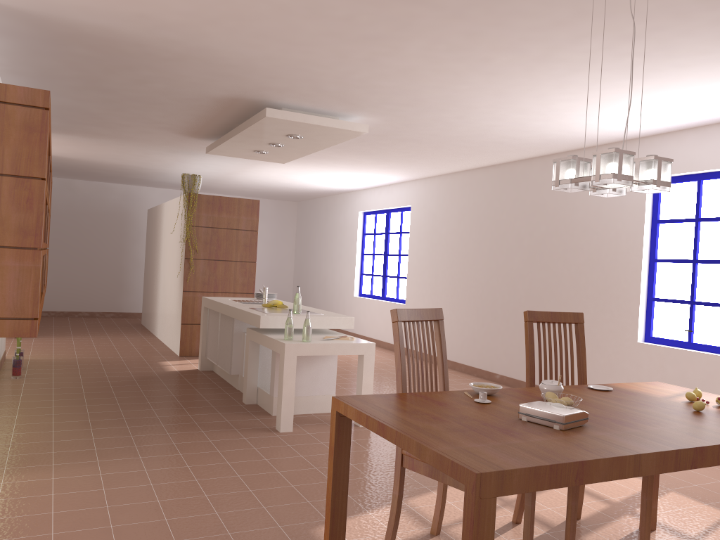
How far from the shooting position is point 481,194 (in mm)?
7504

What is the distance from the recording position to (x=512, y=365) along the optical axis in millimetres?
6849

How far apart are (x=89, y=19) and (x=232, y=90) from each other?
4.52 feet

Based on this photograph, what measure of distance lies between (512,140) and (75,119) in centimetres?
422

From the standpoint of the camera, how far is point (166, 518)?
293cm

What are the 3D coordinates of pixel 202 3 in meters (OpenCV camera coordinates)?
(-0.79, -1.33, 3.11)

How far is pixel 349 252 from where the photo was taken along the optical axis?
35.3 ft

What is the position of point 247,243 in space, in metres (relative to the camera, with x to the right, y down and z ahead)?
(-1.43, -0.34, 7.93)

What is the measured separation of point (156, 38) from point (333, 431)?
2600 millimetres

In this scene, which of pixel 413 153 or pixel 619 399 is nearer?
pixel 619 399

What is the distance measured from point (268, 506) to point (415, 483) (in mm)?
911

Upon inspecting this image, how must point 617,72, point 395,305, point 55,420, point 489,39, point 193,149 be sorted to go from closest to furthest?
point 489,39 < point 617,72 < point 55,420 < point 193,149 < point 395,305

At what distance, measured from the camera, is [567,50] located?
11.4ft

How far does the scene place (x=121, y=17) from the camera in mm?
3360

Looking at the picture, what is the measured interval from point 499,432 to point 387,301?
25.0ft

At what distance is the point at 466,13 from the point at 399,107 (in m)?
1.89

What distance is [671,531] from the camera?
3119 millimetres

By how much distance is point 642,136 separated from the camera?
17.7 feet

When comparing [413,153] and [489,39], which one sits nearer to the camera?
[489,39]

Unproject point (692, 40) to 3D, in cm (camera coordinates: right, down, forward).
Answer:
(172, -119, 322)

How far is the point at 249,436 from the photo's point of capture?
14.3 ft

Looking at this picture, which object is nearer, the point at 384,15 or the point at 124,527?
the point at 124,527

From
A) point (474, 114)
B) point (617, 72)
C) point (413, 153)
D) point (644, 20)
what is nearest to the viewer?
point (644, 20)
